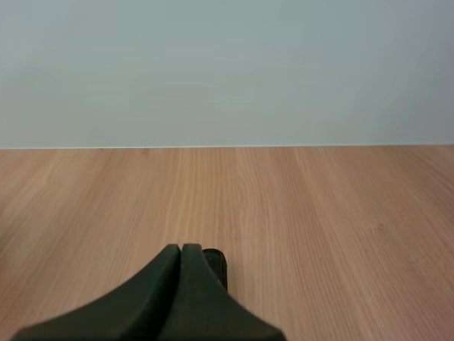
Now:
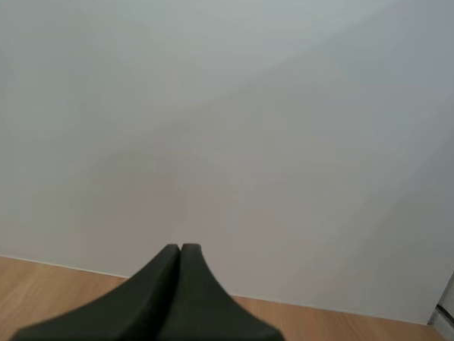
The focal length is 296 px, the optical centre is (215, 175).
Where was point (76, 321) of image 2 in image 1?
on the gripper
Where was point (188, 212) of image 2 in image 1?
[204, 47]
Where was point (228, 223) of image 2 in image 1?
[256, 53]
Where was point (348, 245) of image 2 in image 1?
[415, 54]
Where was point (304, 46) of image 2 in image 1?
out of view
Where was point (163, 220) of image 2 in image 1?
[176, 66]
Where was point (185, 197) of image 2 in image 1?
[196, 27]
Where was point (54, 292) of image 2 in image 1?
[78, 170]
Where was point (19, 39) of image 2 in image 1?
out of view
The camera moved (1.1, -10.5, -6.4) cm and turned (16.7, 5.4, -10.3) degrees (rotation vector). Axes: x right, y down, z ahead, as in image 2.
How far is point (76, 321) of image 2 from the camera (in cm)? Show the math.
Match in image 1: it moves with the camera, so can't triangulate
Depth: about 5.3 cm
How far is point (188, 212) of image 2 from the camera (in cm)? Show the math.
Match in image 1: (204, 47)
Lens distortion: small
Corrected for the turn = (204, 47) rotated by (-16.7, -5.4, 10.3) degrees = (192, 137)
Disparity in y = 137 - 212 = -75 px
Pixels from centre = 137 - 175 = -38 px
Depth = (focal length * move down - pixels from centre * move ahead) / disparity = (296 * (-10.5) - (-38) * (-6.4)) / (-75) = (-3108 - 243.2) / (-75) = -3351.2 / (-75) = 44.7 cm
